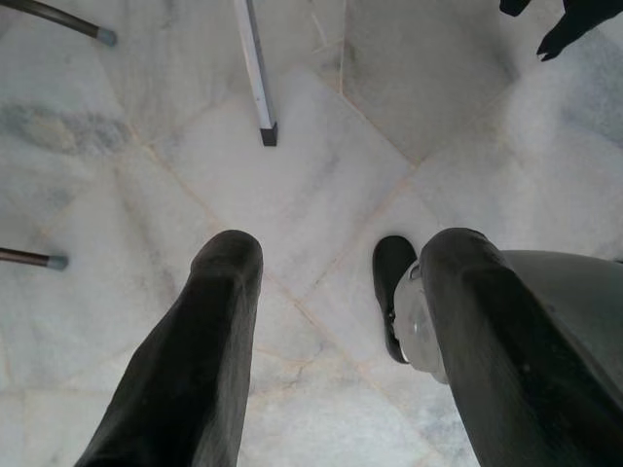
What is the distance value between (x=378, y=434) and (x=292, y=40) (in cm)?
63.6

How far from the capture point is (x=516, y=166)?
58.5 cm

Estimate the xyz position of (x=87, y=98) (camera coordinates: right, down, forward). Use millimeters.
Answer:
(-389, -235, 663)

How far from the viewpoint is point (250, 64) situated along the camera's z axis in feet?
1.652

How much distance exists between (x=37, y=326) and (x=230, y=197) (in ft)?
1.379

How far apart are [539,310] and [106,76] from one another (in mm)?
762

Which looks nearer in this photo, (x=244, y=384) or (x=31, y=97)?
(x=244, y=384)

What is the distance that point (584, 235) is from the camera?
576 millimetres

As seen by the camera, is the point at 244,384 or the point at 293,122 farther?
the point at 293,122

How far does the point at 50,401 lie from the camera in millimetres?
684

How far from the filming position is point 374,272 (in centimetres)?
60.7

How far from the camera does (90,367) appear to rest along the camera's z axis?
0.672 m

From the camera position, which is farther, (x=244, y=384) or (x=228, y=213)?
(x=228, y=213)

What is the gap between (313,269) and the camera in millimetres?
622

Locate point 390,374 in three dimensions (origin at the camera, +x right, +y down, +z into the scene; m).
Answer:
(0.118, 0.214, 0.609)

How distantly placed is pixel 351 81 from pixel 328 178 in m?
0.156

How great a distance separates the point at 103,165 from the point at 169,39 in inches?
9.39

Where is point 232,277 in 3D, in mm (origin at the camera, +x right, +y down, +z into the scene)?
(-16, 8, 75)

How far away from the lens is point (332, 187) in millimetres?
616

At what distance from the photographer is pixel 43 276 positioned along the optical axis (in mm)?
682

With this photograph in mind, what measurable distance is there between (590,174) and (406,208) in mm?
270
